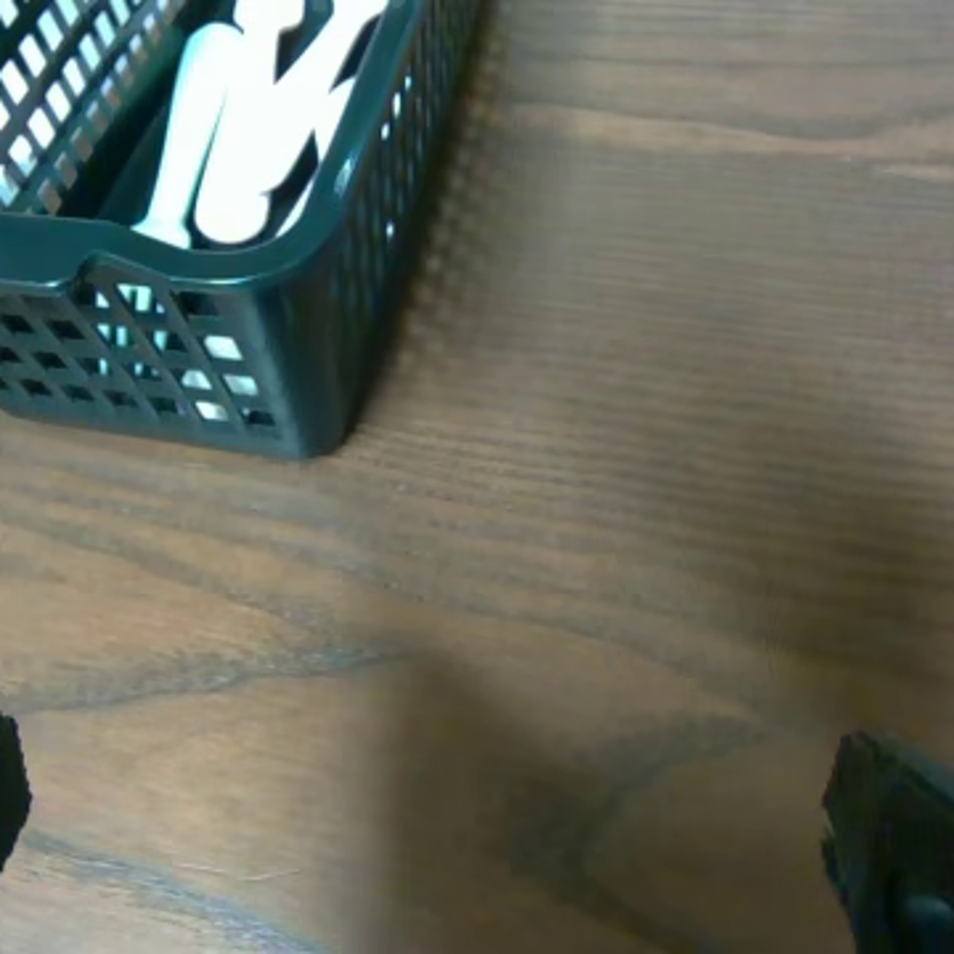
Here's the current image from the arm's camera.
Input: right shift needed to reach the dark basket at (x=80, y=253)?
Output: no
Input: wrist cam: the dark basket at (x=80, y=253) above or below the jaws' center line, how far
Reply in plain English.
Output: Looks like 4.5 centimetres up.
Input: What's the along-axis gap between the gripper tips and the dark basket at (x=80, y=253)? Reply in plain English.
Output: Around 7.4 centimetres forward.
